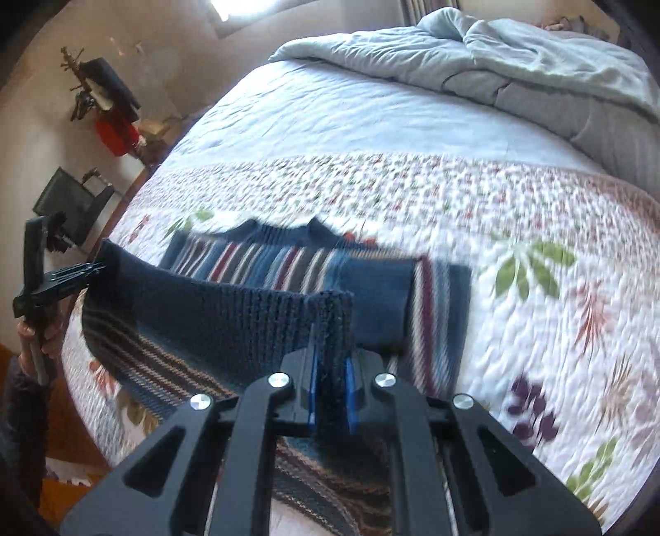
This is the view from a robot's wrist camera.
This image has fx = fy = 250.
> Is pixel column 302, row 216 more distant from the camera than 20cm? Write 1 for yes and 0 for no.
1
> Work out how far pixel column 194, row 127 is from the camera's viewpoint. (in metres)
0.842m
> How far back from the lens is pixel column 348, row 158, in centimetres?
44.1cm
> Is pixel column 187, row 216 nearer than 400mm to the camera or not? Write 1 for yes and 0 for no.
0
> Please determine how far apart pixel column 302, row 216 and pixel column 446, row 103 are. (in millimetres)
458mm
